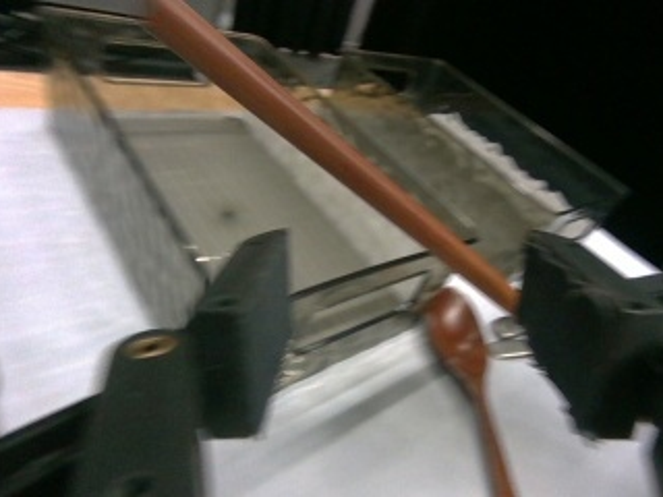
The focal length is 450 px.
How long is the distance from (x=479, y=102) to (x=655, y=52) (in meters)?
0.72

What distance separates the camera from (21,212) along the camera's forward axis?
0.857 feet

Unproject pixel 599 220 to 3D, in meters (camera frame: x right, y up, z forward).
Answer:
(0.246, 0.026, 0.393)

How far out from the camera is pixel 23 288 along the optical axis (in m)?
0.23

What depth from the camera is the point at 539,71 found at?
3.673 ft

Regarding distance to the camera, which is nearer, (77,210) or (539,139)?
(77,210)

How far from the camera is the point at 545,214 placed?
0.30 metres

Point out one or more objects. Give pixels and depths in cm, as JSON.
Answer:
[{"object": "brown spoon", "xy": [458, 342], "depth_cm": 26.6}]

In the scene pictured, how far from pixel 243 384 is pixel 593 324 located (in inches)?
2.35

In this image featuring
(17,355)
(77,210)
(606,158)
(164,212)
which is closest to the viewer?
(164,212)

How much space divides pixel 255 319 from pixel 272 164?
313 millimetres

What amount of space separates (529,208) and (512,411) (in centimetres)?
14.0

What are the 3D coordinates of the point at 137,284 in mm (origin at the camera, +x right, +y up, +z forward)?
(-98, -18, 236)

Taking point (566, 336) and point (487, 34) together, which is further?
point (487, 34)

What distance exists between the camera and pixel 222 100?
1.300 feet

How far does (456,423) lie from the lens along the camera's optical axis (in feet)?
0.79

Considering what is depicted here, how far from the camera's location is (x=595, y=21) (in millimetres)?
992

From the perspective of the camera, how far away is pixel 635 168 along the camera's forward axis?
95.9 cm
